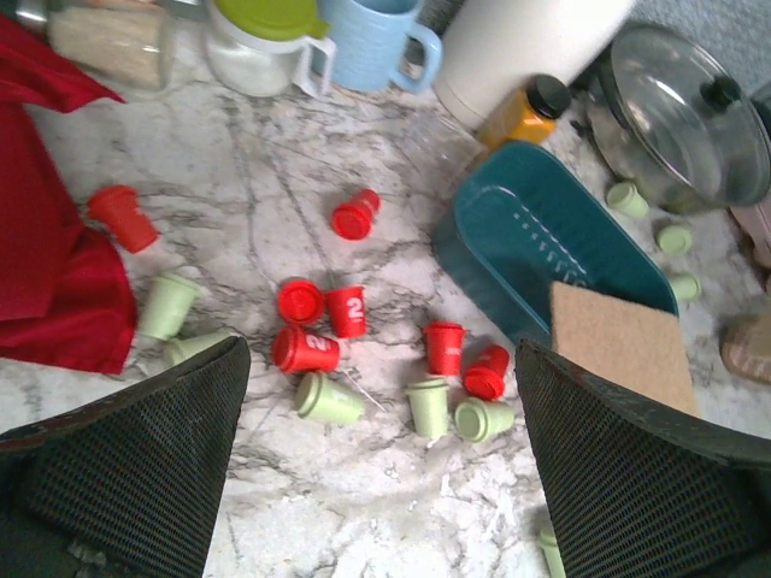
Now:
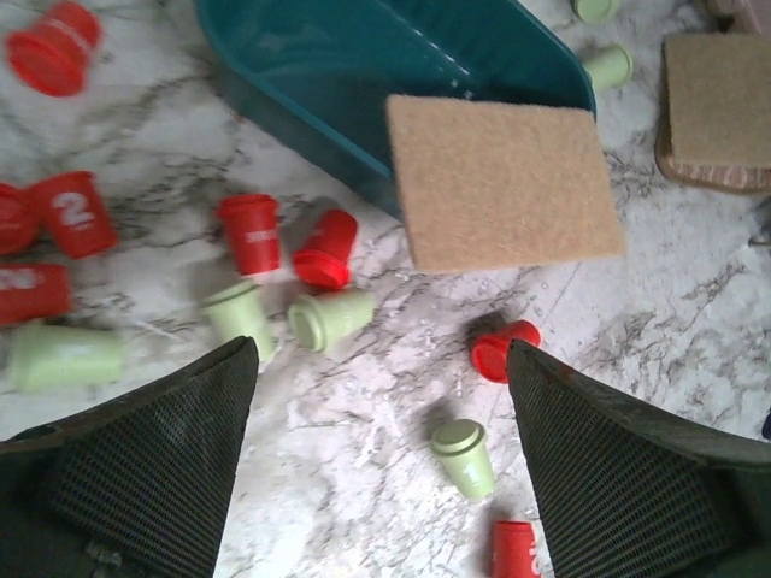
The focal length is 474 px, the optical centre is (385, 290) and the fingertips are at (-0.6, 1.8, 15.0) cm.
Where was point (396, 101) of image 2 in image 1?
[558, 286]
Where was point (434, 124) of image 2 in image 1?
[579, 304]
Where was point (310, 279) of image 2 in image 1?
[471, 389]
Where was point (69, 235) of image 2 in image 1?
[350, 323]
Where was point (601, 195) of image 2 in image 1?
[682, 375]
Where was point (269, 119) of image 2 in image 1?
[465, 276]
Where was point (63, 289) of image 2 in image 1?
[336, 356]
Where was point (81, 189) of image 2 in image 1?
[360, 297]
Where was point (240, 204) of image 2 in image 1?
[443, 326]
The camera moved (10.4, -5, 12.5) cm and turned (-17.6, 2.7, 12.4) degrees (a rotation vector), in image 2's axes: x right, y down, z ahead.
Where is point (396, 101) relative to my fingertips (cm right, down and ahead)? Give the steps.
Match in image 1: (558, 286)
Lens distortion: small
Without the rotation = (558, 286) rotated by (17.6, -2.7, -12.4) degrees = (522, 100)
Shift in x = 522 - 396 = 126 px
Pixels from centre = 522 - 385 = 137 px
Depth = (focal length × move right - pixels from centre × move ahead) / shift = (474 × 10.4 - 137 × 12.5) / 126 = (4929.6 - 1712.5) / 126 = 3217.1 / 126 = 25.5 cm
Right of the camera = (x - centre x) × depth / focal length = (396 - 385) × 25.5 / 474 = 0.6 cm
Down from the camera = (y - centre y) × depth / focal length = (101 - 290) × 25.5 / 474 = -10.2 cm
Offset = (right, down, depth) - fingertips = (0.6, -10.2, 25.5) - (-0.6, 1.8, 15.0) = (1.2, -12.0, 10.5) cm
Between the fingers? no
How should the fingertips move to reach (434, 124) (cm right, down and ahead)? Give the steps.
Match in image 1: (579, 304)
Lens distortion: small
Without the rotation = (579, 304) rotated by (17.6, -2.7, -12.4) degrees = (545, 115)
Shift in x = 545 - 434 = 111 px
Pixels from centre = 545 - 385 = 160 px
Depth = (focal length × move right - pixels from centre × move ahead) / shift = (474 × 10.4 - 160 × 12.5) / 111 = (4929.6 - 2000) / 111 = 2929.6 / 111 = 26.4 cm
Right of the camera = (x - centre x) × depth / focal length = (434 - 385) × 26.4 / 474 = 2.7 cm
Down from the camera = (y - centre y) × depth / focal length = (124 - 290) × 26.4 / 474 = -9.2 cm
Offset = (right, down, depth) - fingertips = (2.7, -9.2, 26.4) - (-0.6, 1.8, 15.0) = (3.3, -11.0, 11.4) cm
Between the fingers? no
